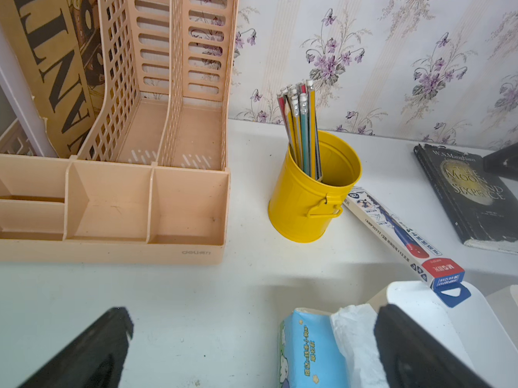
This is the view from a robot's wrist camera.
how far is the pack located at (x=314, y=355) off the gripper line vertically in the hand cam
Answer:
14.7 cm down
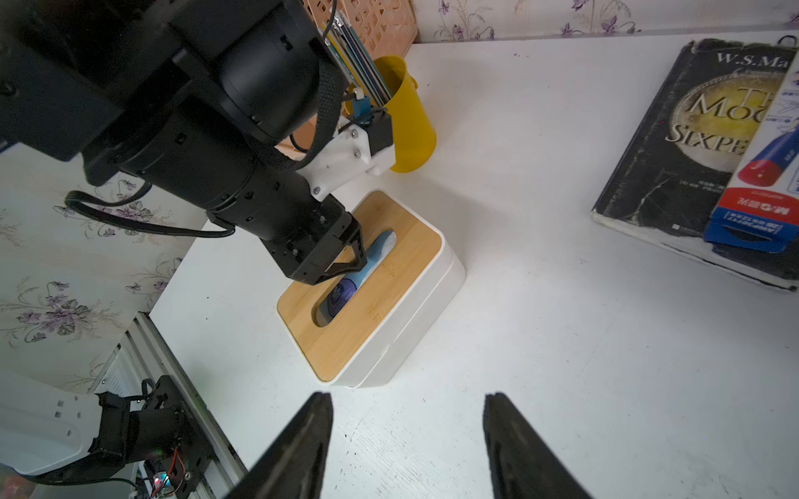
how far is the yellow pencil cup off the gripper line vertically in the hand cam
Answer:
5.7 cm up
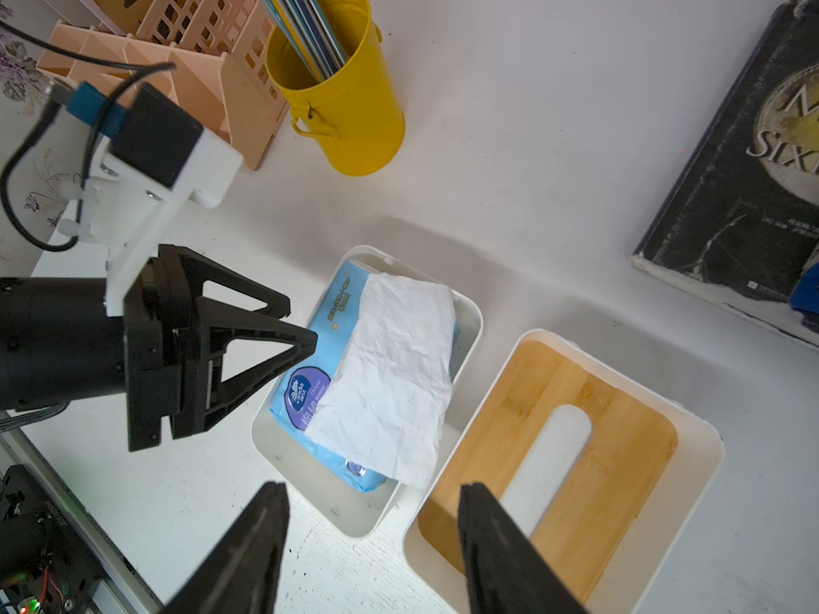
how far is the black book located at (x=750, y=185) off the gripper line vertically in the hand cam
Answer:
5.0 cm up
